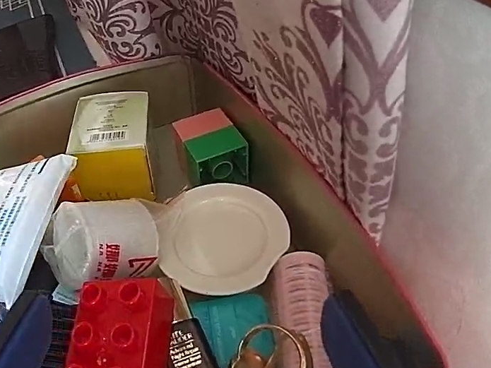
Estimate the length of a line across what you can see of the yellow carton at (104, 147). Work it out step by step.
Actual size ≈ 4.3 cm
Edge pixels: (67, 150), (146, 145)
Size in pixels = √((146 - 67)² + (150 - 145)²) = 79 px
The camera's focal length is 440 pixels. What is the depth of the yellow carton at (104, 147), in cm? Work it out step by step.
Distance = focal length × actual size / size in pixels = 440 × 4.3 / 79 = 23.9 cm
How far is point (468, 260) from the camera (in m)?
0.13
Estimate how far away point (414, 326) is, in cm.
13.7
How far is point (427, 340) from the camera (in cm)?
12.9
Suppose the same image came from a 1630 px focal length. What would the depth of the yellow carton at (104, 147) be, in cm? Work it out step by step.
Distance = focal length × actual size / size in pixels = 1630 × 4.3 / 79 = 88.7 cm
